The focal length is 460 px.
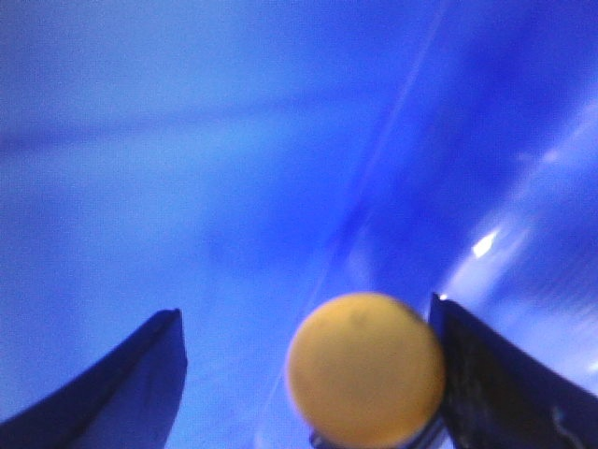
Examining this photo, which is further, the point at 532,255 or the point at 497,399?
the point at 532,255

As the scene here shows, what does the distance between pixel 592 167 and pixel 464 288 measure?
0.171 feet

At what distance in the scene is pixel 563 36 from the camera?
104 mm

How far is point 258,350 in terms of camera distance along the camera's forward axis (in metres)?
0.215

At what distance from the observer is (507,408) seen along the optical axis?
0.077 meters

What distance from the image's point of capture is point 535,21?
0.107 meters

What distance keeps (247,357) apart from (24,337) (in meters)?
0.108

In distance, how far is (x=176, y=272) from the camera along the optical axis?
141mm

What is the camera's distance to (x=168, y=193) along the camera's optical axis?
0.118m

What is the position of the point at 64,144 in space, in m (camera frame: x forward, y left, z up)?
(0.095, 0.048, 0.014)

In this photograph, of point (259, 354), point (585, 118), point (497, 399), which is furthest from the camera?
point (259, 354)

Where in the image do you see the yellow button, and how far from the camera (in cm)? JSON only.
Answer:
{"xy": [363, 369], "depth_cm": 10.2}

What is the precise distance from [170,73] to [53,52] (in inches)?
0.86

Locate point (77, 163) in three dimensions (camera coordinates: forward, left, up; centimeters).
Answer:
(10.0, 4.7, 1.1)

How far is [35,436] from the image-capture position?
6.6 centimetres

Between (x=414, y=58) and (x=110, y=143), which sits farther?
(x=414, y=58)

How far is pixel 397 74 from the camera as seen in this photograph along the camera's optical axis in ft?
0.434

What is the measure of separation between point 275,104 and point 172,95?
0.027 meters
